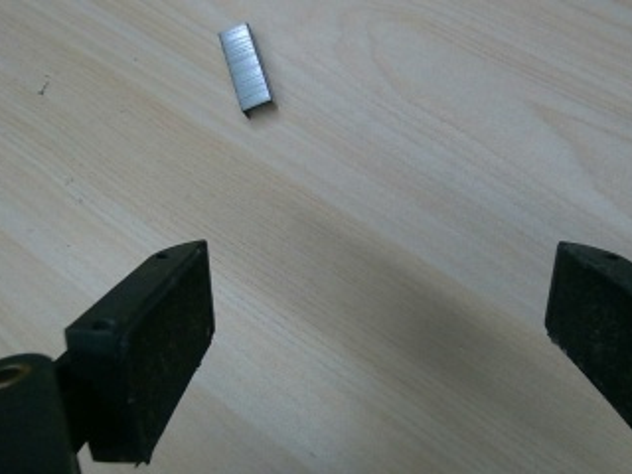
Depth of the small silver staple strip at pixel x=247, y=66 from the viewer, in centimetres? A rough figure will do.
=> 17 centimetres
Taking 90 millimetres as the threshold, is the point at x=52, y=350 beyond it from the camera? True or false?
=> true
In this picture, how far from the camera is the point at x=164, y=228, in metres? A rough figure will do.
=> 0.17 metres
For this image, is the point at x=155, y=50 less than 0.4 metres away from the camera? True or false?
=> true
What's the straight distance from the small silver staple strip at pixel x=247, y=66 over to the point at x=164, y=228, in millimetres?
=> 70 millimetres
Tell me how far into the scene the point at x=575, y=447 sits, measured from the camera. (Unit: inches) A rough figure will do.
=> 5 inches
